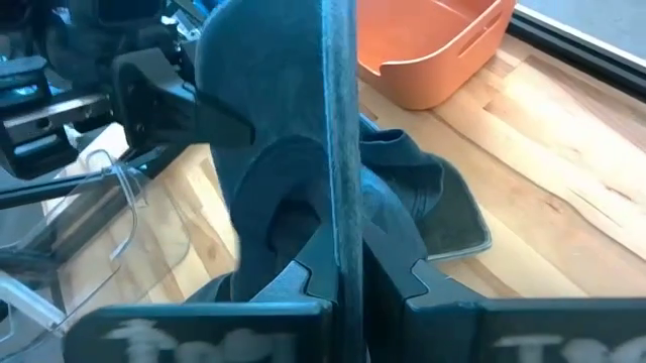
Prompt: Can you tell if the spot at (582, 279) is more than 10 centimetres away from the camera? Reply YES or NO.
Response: YES

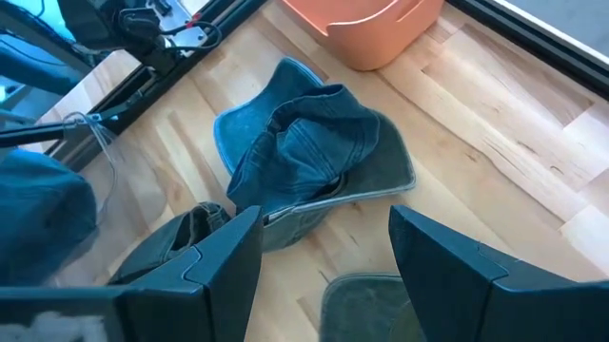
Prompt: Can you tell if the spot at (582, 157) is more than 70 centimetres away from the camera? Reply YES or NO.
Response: NO

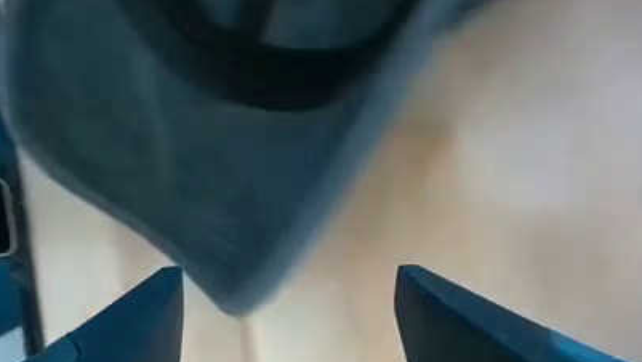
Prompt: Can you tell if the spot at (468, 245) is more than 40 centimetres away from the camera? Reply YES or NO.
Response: NO

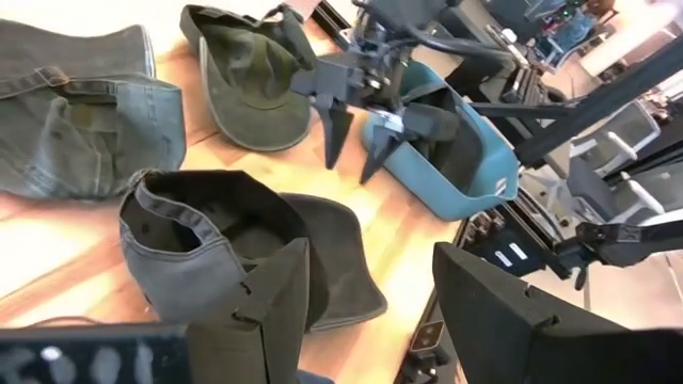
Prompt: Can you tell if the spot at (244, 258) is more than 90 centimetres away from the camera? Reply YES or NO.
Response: NO

